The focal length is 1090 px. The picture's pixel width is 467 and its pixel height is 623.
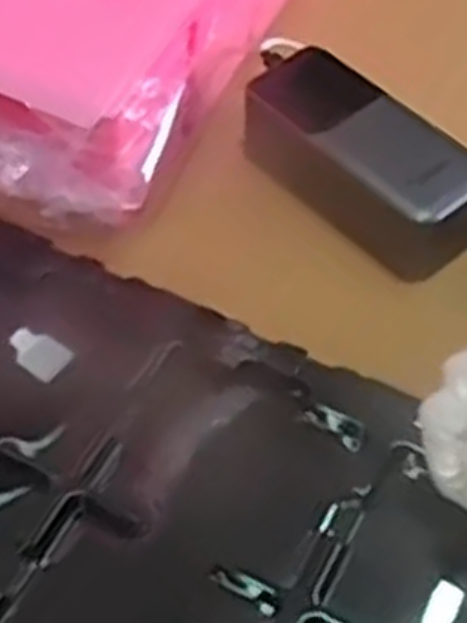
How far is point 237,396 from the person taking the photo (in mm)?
482

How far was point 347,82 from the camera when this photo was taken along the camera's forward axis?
57.5 cm

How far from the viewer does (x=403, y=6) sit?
0.706m

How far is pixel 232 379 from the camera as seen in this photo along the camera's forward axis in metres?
0.482

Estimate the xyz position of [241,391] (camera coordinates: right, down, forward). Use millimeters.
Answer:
(3, 35, 482)

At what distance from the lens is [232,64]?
0.635 metres

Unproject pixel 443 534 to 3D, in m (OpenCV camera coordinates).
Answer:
(0.087, 0.093, 0.471)

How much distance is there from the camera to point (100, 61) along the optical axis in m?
0.474

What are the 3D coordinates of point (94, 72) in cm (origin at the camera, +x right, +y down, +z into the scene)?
(-6.0, -10.4, 46.7)

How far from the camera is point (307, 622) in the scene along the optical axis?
0.412 meters

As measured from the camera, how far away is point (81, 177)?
0.529 metres

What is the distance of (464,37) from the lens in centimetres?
68.8
